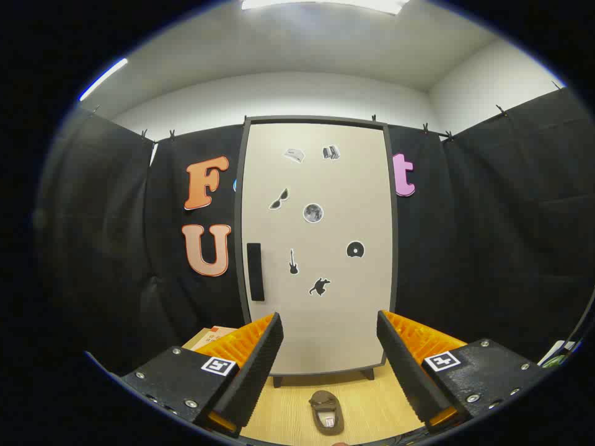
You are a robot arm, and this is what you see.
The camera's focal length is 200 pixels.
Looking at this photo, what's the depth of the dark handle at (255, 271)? 41.0 centimeters.
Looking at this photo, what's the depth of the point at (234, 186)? 99.0 centimeters.
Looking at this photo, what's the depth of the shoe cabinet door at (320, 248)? 43.6 centimeters.
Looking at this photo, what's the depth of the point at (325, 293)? 43.2 centimeters.
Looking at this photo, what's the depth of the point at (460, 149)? 82.8 centimeters.
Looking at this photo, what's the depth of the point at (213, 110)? 112.1 centimeters.
